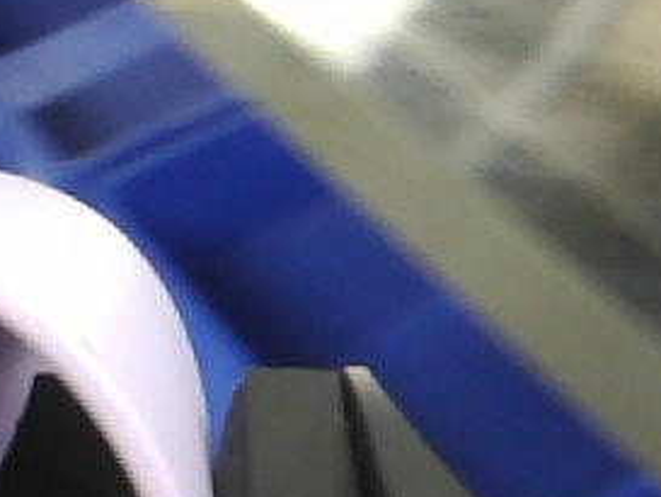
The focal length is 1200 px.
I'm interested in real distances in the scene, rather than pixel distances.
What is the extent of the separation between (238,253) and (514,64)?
0.572 meters

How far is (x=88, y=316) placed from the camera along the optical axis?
0.317ft

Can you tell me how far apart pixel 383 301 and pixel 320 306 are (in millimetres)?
57

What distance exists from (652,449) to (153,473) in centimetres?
34.4

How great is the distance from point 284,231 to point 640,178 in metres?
0.637

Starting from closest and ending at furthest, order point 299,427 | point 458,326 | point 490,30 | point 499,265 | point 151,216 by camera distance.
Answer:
point 299,427 → point 499,265 → point 490,30 → point 151,216 → point 458,326

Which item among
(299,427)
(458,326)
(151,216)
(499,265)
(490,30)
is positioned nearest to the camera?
(299,427)

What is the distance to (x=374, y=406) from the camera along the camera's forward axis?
11.1 cm

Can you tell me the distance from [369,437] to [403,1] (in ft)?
1.568

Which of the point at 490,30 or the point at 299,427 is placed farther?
the point at 490,30

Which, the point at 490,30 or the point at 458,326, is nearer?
the point at 490,30

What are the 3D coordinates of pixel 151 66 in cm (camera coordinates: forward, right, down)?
(126.5, -19.2, -19.6)

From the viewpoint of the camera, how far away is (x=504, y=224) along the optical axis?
0.451m

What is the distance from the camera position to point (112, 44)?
1283 mm

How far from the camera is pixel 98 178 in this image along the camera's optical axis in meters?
0.927

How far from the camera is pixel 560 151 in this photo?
50.8cm

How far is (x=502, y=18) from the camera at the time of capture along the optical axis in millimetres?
567

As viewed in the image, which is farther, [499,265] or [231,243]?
[231,243]

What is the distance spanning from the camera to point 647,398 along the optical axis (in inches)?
16.33

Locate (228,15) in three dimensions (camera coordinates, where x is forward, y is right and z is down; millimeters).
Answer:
(532, -45, -105)

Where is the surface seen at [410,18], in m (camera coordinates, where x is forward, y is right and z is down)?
(0.556, 0.037, -0.107)

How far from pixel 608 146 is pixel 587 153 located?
1.1cm

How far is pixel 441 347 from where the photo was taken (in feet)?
3.455
